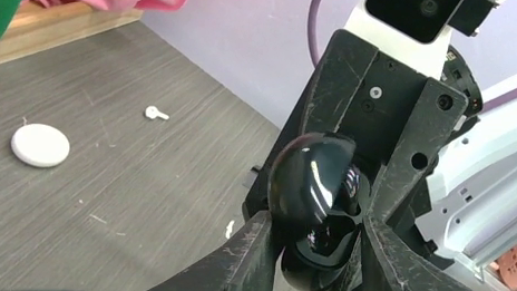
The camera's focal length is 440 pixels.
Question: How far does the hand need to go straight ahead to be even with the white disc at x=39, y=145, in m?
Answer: Approx. 0.210 m.

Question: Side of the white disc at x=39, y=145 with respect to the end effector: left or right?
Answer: Hmm, left.

